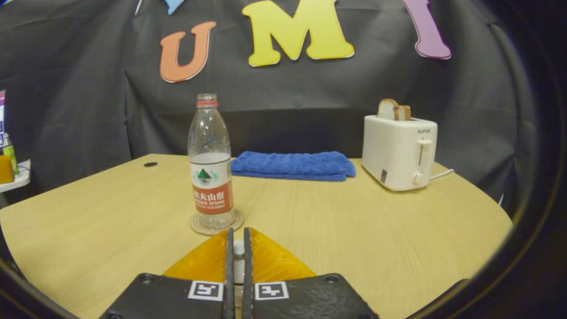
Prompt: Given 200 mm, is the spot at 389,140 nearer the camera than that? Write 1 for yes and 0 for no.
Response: 0

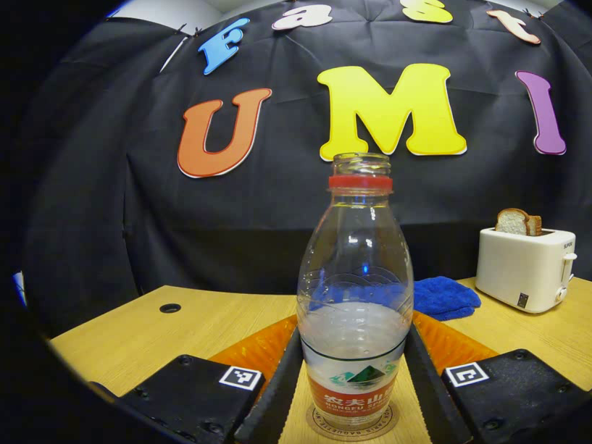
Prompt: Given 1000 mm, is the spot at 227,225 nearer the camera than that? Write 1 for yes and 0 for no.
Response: 1

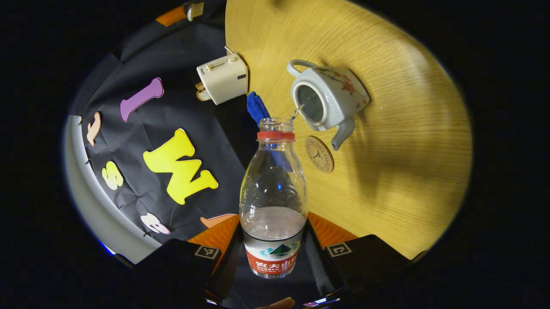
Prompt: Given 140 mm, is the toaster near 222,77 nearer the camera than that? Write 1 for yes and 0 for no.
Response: 0

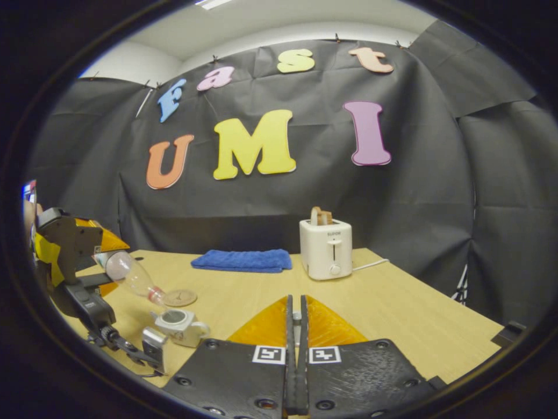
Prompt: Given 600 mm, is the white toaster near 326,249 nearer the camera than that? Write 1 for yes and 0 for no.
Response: 1

